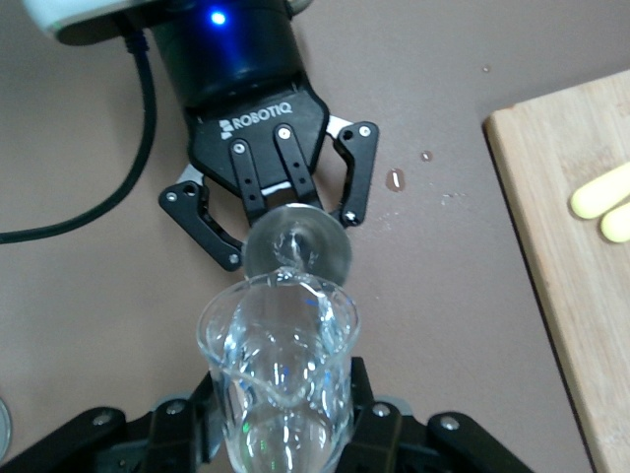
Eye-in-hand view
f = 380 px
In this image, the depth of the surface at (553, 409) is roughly 27.2 cm.
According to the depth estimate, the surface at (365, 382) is 13.6 cm from the camera.
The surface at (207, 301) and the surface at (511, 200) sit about 23.7 cm from each other.
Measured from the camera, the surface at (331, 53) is 29.6 cm away.
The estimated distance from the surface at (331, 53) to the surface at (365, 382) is 25.3 cm.
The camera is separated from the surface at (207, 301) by 28.9 cm.
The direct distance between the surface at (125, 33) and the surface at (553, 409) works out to 34.5 cm.
